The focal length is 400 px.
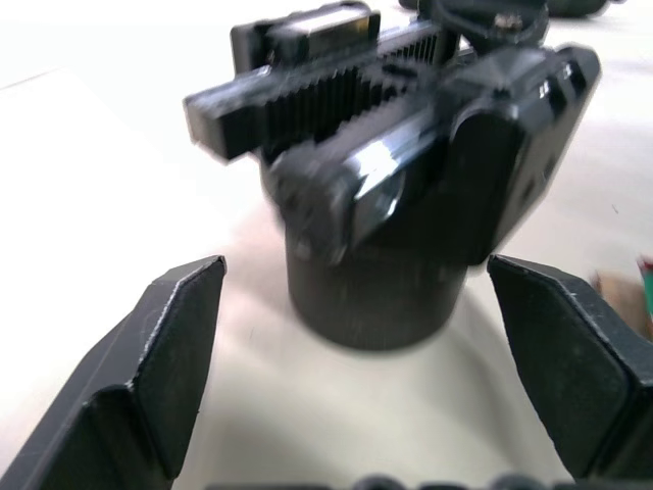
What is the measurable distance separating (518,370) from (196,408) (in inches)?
2.78

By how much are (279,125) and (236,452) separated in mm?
65

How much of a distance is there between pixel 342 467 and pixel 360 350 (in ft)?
0.093

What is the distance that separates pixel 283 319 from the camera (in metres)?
0.108

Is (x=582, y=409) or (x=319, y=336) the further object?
(x=319, y=336)

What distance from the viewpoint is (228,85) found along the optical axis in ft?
0.228

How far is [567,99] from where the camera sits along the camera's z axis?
6.8cm

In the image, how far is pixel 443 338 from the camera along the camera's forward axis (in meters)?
0.104

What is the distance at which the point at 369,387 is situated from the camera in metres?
0.093

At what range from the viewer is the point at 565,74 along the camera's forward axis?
71 millimetres

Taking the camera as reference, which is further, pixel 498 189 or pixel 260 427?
pixel 260 427

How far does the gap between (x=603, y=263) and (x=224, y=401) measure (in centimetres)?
11.5

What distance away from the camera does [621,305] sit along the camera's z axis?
106 mm

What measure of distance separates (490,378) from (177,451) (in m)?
0.070

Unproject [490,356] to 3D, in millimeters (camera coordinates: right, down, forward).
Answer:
(40, 28, 99)

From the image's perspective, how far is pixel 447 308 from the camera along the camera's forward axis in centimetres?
10.4

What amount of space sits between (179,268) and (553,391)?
78 millimetres

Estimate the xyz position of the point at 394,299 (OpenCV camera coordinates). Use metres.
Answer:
(0.016, 0.013, 0.094)

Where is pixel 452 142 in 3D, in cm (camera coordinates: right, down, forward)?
(2.0, -1.6, 6.3)

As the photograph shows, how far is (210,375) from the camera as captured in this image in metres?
0.094

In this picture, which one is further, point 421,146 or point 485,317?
point 485,317
